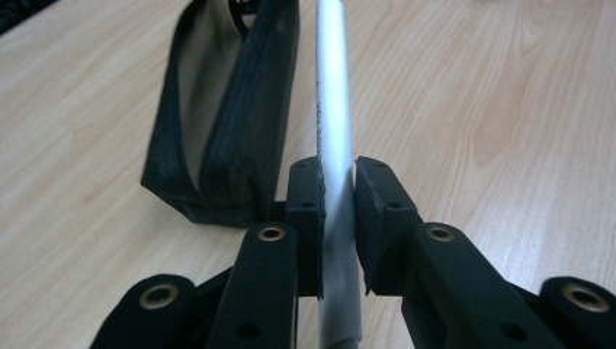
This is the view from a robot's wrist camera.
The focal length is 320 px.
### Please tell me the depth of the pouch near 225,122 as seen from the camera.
6.2 in

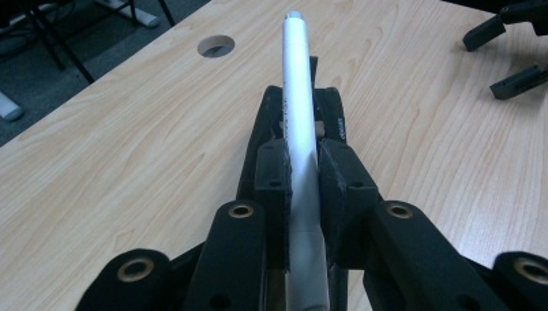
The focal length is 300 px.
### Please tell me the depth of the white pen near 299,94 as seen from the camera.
5.2 in

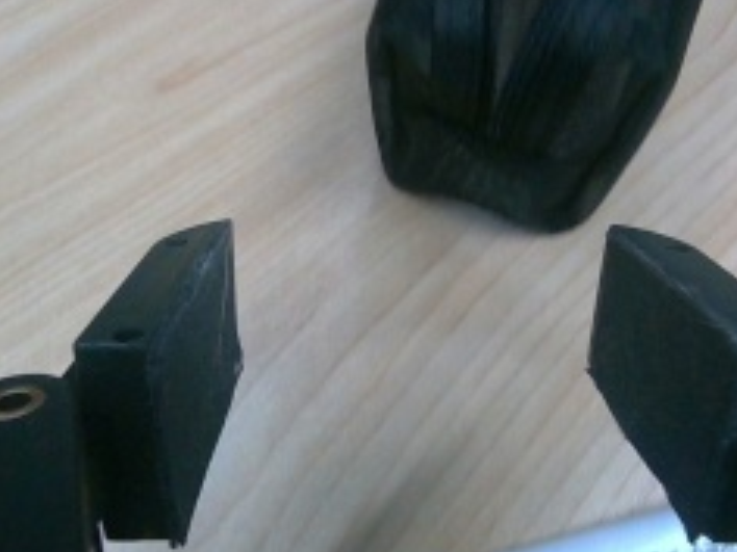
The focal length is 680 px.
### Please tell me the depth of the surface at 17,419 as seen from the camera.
2.6 in

